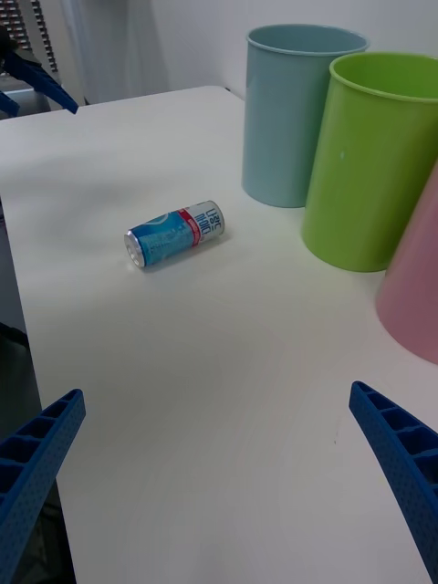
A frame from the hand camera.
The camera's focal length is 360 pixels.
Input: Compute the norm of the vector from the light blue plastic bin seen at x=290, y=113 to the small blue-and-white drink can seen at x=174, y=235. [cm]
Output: Approximately 22.4 cm.
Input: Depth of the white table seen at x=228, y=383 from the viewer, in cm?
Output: Looks like 36.6 cm.
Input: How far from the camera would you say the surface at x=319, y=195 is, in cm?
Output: Estimated at 45.3 cm.
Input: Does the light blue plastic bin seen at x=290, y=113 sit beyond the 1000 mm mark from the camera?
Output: no
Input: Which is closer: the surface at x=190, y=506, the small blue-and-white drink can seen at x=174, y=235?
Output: The surface at x=190, y=506 sits closer.
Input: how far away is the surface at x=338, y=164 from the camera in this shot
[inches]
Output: About 16.0 in from the camera.
